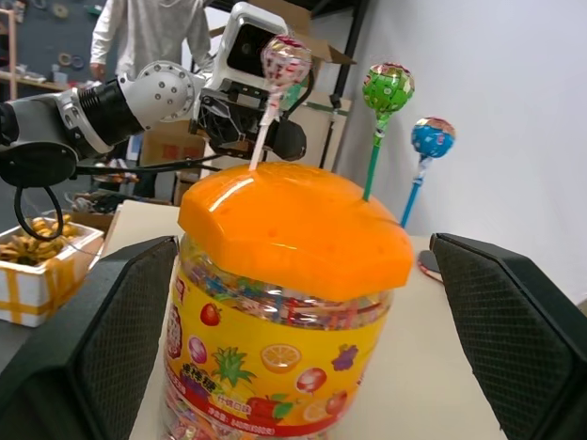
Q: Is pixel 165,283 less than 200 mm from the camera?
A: Yep
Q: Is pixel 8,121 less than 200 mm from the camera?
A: Nope
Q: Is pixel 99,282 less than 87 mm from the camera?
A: Yep
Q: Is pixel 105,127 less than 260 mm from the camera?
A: Nope
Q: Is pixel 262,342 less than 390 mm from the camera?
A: Yep
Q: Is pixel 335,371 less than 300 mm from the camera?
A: Yep
